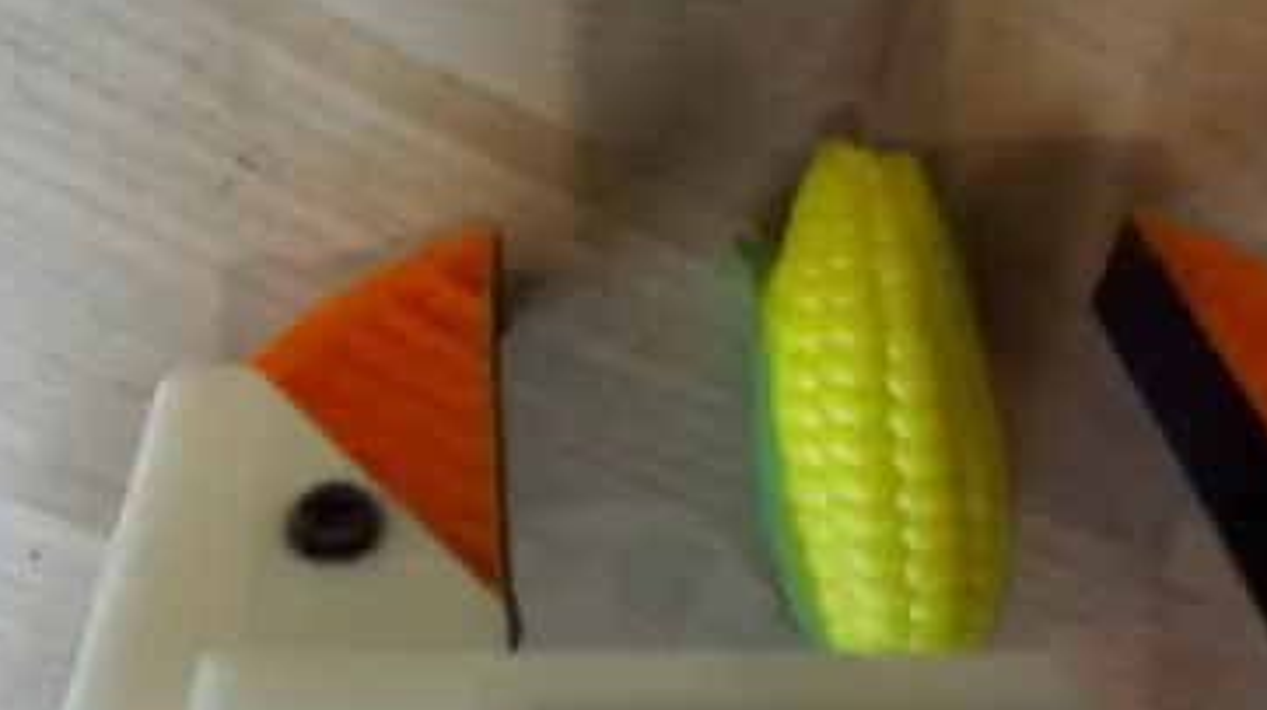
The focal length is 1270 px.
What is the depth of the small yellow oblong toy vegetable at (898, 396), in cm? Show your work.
Real size ≈ 3.1 cm
Endpoints: (768, 396), (988, 396)
Apparent size = 988 − 768 = 220 px
Depth = focal length × real size / apparent size = 1270 × 3.1 / 220 = 17.9 cm
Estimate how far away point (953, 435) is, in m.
0.180
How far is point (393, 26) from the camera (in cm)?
19.1
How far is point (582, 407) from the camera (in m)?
0.206
